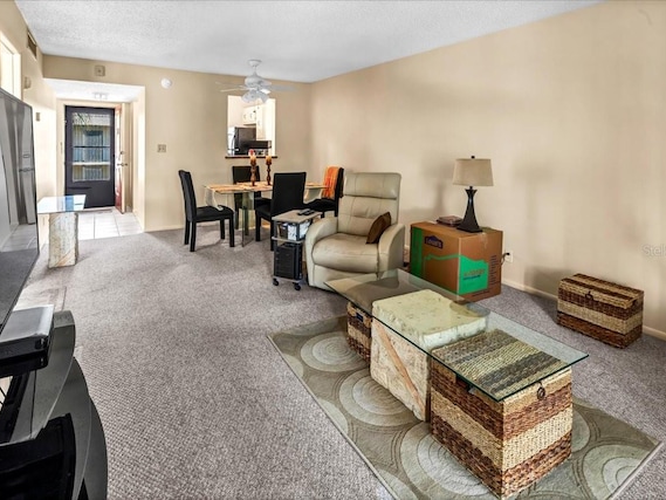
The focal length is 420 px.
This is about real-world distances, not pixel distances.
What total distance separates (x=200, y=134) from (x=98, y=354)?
4565 millimetres

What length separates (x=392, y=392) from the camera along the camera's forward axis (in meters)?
2.16

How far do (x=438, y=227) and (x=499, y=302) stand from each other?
841 mm

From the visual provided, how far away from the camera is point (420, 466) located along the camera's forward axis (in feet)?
5.57

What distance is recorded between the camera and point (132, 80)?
5742 millimetres

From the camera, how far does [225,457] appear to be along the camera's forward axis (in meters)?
1.73

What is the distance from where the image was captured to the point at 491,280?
3.74m

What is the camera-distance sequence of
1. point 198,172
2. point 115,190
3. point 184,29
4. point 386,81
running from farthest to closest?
1. point 115,190
2. point 198,172
3. point 386,81
4. point 184,29

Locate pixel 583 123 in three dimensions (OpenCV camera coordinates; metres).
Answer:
(1.98, -1.00, 3.32)

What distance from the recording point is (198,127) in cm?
635

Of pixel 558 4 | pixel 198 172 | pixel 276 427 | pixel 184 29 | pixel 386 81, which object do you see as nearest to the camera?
pixel 276 427

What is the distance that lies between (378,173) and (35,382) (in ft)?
10.8

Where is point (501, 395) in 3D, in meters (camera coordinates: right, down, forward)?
(0.60, 0.51, 1.49)

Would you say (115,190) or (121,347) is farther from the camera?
(115,190)

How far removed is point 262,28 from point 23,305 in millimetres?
3178

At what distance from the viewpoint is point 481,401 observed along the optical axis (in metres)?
1.58

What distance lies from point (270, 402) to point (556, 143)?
122 inches

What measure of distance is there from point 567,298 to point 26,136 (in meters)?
3.44

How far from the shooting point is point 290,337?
2.80m

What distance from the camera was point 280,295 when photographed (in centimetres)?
362

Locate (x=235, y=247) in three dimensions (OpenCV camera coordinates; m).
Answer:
(-1.24, -0.03, 5.28)

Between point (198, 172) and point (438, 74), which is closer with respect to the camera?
point (438, 74)
